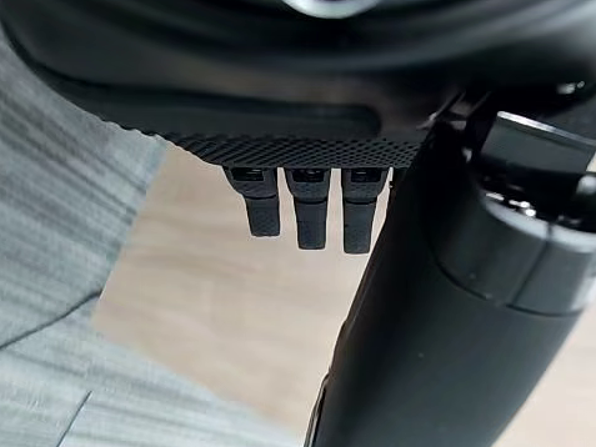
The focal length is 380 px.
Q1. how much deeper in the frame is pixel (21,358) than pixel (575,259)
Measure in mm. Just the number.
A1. 596

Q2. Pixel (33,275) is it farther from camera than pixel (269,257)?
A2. Yes.

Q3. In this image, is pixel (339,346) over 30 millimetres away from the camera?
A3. Yes.

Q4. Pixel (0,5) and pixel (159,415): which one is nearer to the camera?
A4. pixel (0,5)

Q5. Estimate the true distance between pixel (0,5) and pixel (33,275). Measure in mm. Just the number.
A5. 698

